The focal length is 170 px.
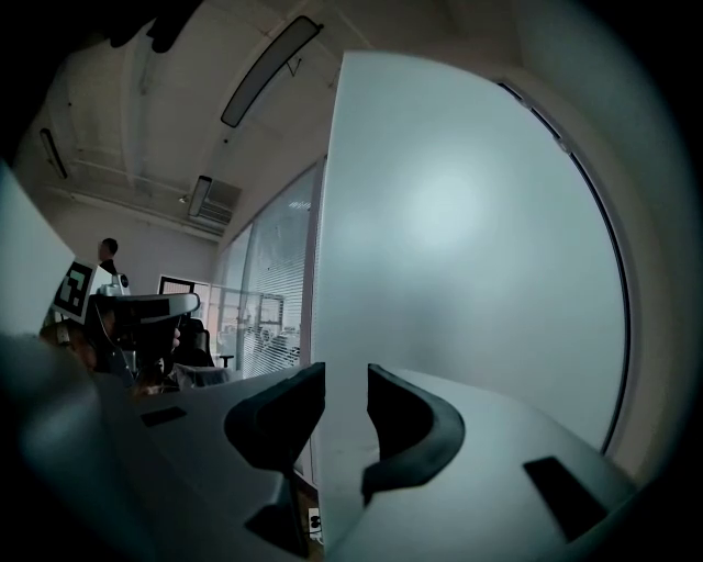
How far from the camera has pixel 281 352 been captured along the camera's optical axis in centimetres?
98.0

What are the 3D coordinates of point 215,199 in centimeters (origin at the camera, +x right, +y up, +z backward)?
(-266.2, 165.4, -259.6)

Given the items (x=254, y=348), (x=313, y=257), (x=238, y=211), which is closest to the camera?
(x=313, y=257)

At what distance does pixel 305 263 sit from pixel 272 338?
0.589m

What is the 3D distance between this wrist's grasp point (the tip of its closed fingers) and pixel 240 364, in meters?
1.870

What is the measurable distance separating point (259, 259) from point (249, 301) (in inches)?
16.12

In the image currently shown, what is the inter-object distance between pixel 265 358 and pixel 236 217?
2.657 metres

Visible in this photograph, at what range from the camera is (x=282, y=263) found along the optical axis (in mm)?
1154

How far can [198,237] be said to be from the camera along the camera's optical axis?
3.006 meters

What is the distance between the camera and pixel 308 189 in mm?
1162

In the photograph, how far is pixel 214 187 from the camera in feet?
7.844

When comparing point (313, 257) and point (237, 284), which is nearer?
point (313, 257)

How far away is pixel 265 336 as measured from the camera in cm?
114.7

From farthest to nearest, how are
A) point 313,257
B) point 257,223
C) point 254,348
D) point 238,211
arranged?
1. point 238,211
2. point 257,223
3. point 254,348
4. point 313,257

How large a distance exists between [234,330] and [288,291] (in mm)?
1162

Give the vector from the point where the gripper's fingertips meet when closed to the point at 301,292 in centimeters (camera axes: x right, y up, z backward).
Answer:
(-26.8, -1.3, -84.2)

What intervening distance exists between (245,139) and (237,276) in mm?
2275

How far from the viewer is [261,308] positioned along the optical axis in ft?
4.095

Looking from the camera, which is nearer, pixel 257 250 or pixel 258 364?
pixel 258 364

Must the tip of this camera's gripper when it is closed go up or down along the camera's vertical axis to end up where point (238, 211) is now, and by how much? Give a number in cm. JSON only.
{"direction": "up", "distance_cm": 132.8}

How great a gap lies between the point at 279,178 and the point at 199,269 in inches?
125.53

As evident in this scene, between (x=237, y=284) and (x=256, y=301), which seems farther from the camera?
(x=237, y=284)

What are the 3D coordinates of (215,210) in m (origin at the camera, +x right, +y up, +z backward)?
(-2.731, 1.471, -2.719)

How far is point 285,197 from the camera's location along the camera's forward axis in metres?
1.397

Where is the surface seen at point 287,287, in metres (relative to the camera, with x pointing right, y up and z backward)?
(-0.405, -0.038, -1.057)

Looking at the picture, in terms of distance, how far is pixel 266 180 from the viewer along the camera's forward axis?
1.909 m
